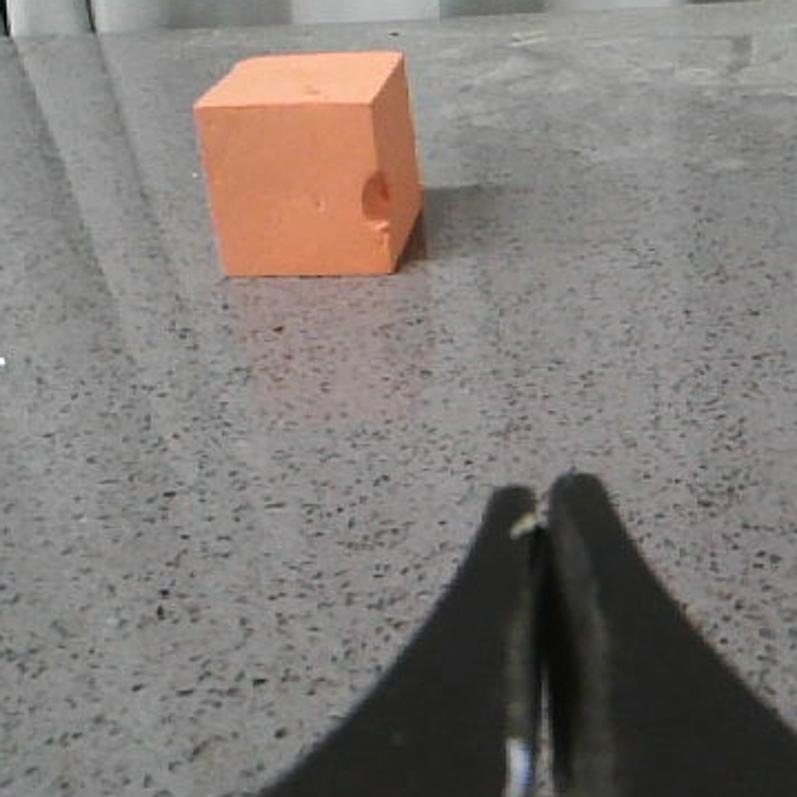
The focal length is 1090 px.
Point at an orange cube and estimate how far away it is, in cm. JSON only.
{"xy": [309, 163], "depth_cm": 36.0}
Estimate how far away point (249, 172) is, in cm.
36.2
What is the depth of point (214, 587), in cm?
23.9
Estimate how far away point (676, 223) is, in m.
0.402
